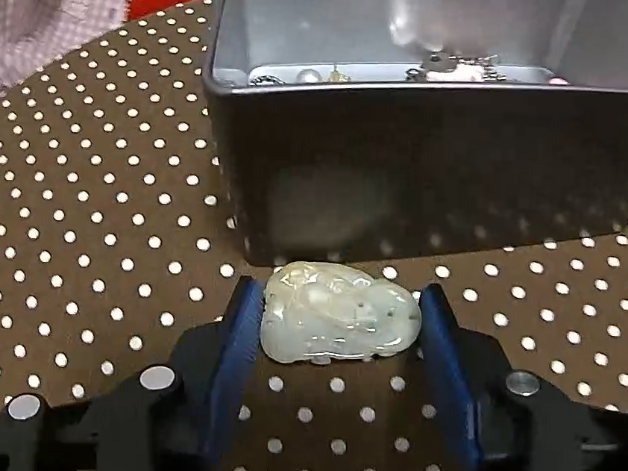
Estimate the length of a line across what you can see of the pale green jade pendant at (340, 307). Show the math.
True span ≈ 2.6 cm
Edges: (340, 264), (340, 360)
Span in the image = 360 - 264 = 96 px
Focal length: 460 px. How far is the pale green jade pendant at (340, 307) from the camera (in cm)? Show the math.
Depth = focal length × true span / span in the image = 460 × 2.6 / 96 = 12.5 cm
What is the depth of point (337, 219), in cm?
11.8
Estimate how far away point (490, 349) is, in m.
0.088
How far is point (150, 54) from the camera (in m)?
0.198
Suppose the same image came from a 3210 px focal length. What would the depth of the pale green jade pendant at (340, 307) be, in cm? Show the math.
Depth = focal length × true span / span in the image = 3210 × 2.6 / 96 = 86.9 cm
